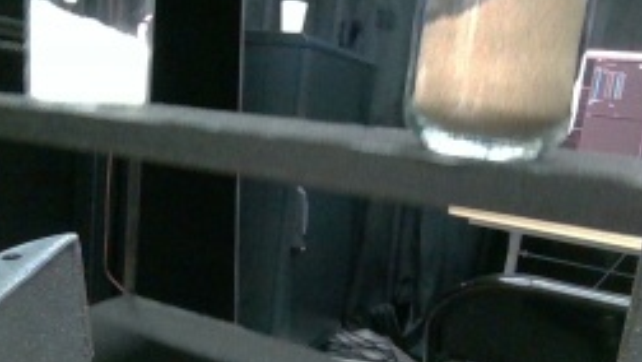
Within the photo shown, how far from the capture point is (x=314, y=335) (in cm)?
218.0

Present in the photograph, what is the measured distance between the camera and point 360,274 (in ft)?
8.060

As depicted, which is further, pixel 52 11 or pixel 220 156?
pixel 52 11

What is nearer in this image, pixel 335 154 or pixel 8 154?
pixel 335 154

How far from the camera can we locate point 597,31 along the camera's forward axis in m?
2.039

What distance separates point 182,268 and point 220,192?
10.73 inches

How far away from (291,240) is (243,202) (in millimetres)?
217

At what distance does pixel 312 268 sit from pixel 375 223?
0.453m

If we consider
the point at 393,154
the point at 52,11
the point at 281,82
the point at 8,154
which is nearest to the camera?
the point at 393,154

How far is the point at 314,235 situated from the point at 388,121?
65.0 centimetres

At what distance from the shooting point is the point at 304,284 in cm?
205.5

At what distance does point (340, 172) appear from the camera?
28.3 cm

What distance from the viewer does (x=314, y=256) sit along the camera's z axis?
2102mm

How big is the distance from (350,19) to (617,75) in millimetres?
1143

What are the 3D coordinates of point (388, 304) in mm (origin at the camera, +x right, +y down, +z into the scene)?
(293, 541, 2404)

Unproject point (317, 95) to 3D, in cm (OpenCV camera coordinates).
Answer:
(-1.6, -29.8, 197.7)

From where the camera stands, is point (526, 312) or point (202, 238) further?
point (202, 238)

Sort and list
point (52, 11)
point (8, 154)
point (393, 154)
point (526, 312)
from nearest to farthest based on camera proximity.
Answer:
1. point (393, 154)
2. point (52, 11)
3. point (526, 312)
4. point (8, 154)

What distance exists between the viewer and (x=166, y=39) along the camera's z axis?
1.527 metres

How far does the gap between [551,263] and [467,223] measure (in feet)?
1.171

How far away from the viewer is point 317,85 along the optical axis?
1964 mm

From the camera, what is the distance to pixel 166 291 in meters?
1.610

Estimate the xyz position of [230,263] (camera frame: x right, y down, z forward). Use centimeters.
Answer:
(-30.2, 27.7, 182.8)
